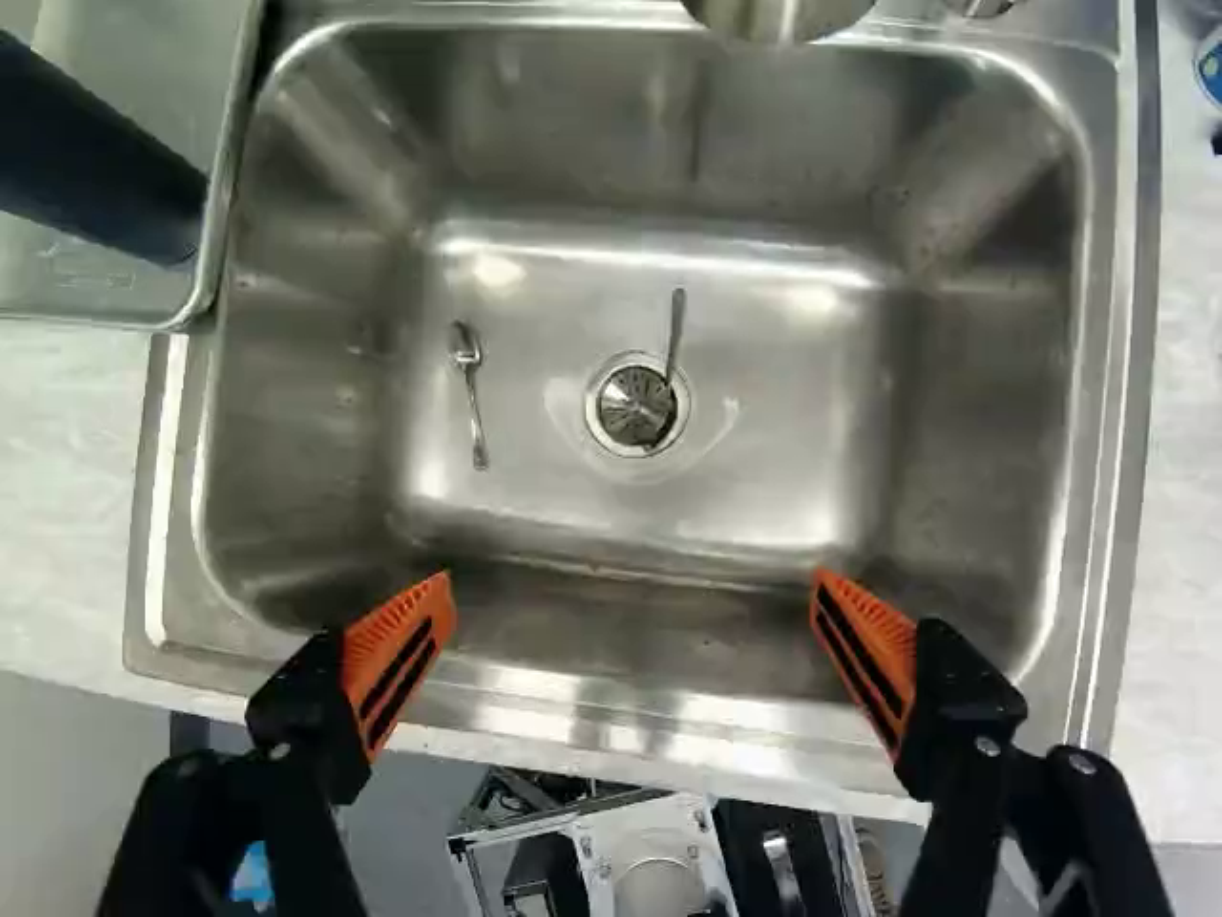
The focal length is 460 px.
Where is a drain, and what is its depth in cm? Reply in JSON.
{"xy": [634, 411], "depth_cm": 48.3}
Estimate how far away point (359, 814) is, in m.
1.151
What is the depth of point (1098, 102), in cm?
26.2
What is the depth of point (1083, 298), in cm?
26.2
